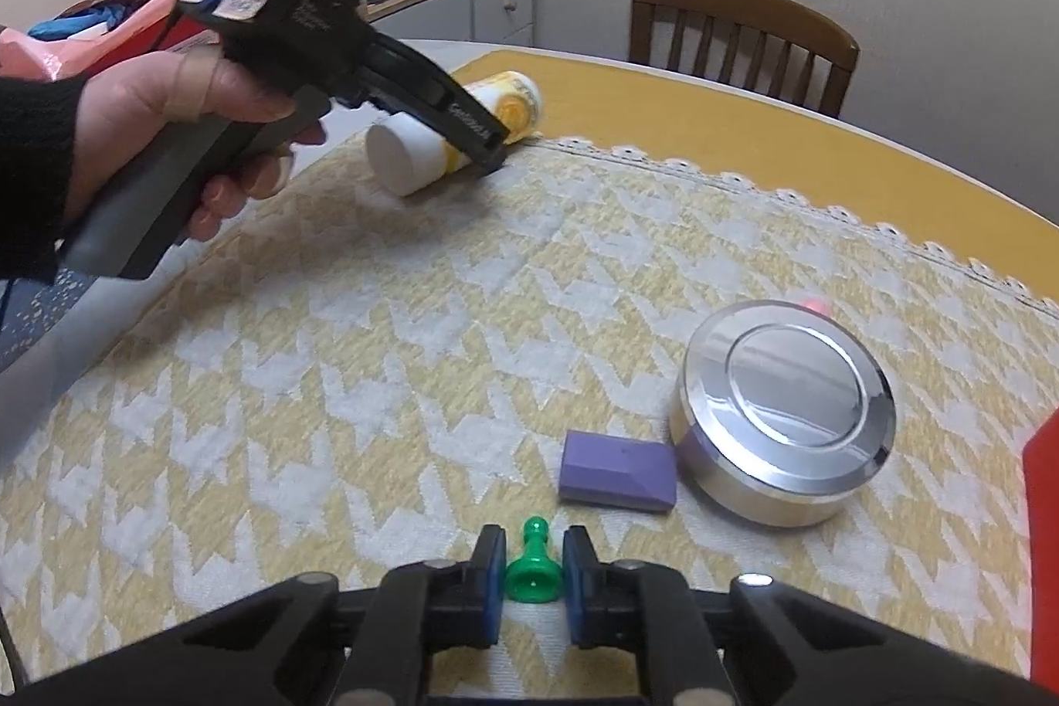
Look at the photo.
Check which of the yellow-and-white houndstooth cloth and the green pawn is farther from the camera. Return JSON.
Answer: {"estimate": "yellow-and-white houndstooth cloth"}
How much length does the purple block have, in cm? A rough figure will do. Return JSON.
Answer: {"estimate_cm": 4}
Set the gripper width for the purple block: how wide is it, in cm? A rough figure will do. Return JSON.
Answer: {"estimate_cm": 2}
